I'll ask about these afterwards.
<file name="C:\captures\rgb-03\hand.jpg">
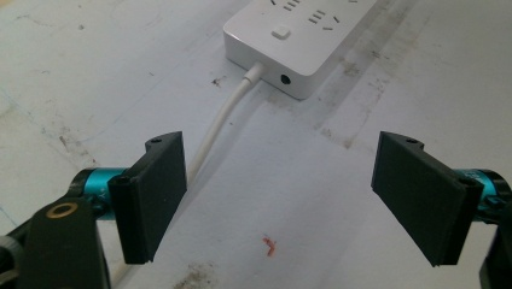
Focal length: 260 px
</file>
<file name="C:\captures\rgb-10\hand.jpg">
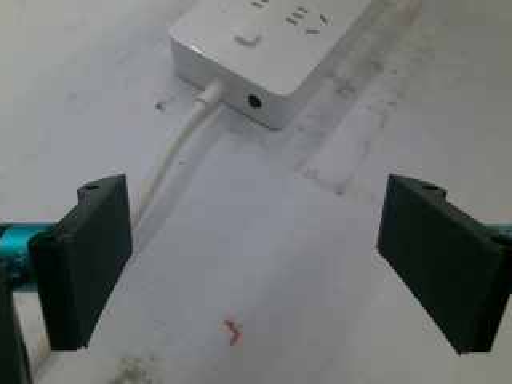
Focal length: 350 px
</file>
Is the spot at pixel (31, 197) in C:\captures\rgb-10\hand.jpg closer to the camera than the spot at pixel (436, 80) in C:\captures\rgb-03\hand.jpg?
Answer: yes
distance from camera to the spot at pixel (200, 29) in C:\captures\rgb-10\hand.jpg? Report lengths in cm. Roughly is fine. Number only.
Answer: 20
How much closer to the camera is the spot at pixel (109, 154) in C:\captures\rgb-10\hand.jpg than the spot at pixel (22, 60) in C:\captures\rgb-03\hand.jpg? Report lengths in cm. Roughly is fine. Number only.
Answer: 4
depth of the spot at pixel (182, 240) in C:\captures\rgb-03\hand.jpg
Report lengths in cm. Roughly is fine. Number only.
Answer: 17
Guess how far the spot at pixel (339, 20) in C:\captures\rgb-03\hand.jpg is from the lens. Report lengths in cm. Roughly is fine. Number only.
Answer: 21
